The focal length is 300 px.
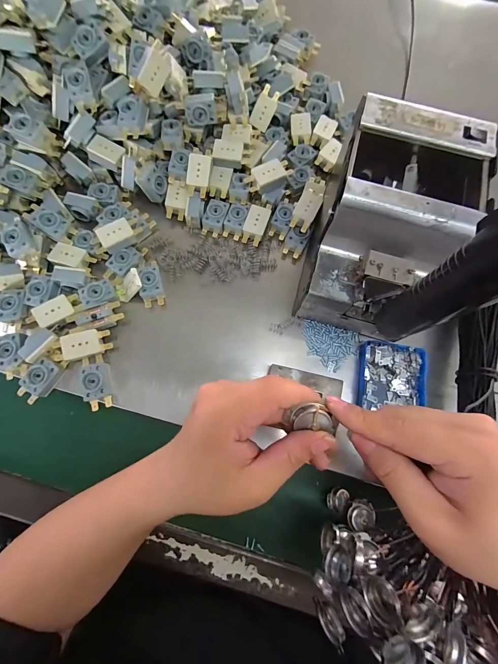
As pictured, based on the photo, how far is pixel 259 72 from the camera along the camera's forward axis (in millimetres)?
416

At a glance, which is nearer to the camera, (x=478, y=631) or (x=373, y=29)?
(x=478, y=631)

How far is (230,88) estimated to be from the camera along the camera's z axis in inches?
14.14

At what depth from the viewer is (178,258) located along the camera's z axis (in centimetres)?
37.0

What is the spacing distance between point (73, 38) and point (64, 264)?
258 millimetres

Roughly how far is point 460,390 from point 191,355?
0.300 metres

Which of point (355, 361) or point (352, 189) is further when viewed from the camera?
point (355, 361)

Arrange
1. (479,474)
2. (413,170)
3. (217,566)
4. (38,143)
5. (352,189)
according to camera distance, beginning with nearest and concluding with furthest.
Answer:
1. (479,474)
2. (352,189)
3. (413,170)
4. (217,566)
5. (38,143)

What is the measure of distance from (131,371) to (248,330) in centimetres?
14.6

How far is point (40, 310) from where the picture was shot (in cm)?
32.9

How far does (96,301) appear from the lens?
0.344 metres

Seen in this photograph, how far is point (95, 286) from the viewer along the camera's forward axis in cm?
34.1

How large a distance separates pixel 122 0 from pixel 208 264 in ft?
1.274

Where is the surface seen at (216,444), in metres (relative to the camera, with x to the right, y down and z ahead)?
(-0.019, 0.066, 0.175)

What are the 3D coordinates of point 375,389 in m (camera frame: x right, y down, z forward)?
(0.145, 0.066, 0.342)

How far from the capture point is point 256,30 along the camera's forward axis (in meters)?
0.437

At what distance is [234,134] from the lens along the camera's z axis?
0.386 metres

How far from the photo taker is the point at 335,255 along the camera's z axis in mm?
298

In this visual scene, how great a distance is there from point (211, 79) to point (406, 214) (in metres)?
0.317

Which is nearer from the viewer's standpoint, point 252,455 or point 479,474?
point 479,474

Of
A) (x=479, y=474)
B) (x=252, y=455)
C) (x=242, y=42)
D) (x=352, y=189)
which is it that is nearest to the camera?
(x=479, y=474)

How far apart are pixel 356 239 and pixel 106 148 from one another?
32.3 centimetres

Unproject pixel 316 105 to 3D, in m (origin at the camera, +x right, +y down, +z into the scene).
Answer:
(0.096, -0.323, 0.424)
